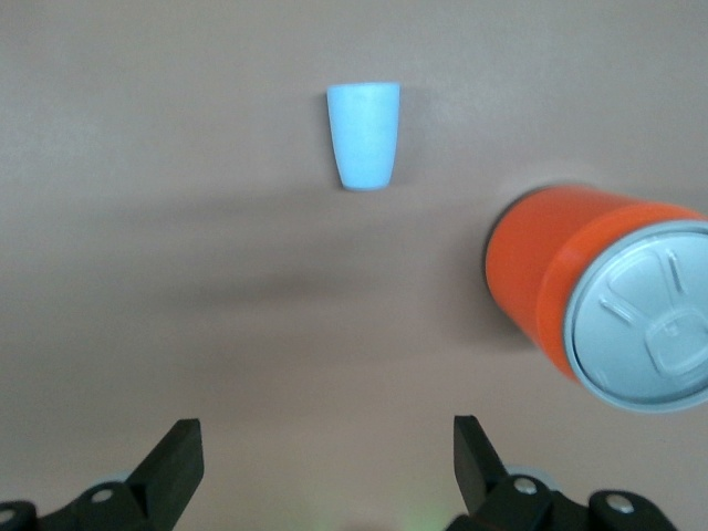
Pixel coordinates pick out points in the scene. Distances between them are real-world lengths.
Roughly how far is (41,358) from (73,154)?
28.6cm

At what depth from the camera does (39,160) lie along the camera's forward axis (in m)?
0.503

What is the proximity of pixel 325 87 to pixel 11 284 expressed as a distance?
0.472m

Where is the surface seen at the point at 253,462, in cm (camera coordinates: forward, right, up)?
(62.7, -15.1, -28.8)

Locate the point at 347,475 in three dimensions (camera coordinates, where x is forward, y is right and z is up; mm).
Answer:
(632, -13, -308)

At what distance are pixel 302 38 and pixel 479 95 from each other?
8.14 inches

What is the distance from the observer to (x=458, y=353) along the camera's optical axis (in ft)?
1.884

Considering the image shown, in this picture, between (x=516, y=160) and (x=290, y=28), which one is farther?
(x=516, y=160)

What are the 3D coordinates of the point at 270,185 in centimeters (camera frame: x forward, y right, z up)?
(51.2, -10.3, 9.8)

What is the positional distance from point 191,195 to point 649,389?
0.511 meters

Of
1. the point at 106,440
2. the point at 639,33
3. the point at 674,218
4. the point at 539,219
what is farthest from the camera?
the point at 106,440

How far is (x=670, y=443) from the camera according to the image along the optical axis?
61.3 cm

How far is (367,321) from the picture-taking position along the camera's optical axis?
56.2cm

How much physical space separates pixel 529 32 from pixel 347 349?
43.1 centimetres

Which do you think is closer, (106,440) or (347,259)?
(347,259)

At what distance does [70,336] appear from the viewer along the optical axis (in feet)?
1.865

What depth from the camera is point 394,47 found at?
0.468m

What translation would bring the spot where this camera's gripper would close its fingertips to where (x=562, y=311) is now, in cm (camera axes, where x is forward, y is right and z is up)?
(18.5, 17.9, 2.4)

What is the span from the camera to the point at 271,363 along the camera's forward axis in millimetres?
579

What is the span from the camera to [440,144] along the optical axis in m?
0.498

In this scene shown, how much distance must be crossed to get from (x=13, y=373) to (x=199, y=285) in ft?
0.984

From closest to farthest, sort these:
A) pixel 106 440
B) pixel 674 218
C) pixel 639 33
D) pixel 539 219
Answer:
1. pixel 674 218
2. pixel 539 219
3. pixel 639 33
4. pixel 106 440

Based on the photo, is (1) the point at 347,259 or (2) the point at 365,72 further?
(1) the point at 347,259

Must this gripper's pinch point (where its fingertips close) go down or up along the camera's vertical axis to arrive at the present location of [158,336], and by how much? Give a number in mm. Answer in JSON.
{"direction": "down", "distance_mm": 33}

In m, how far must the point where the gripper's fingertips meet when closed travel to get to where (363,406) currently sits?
0.455

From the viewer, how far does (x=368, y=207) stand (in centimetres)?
51.9

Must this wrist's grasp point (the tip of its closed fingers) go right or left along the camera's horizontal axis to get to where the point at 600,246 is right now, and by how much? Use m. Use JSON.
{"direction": "right", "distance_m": 0.204}
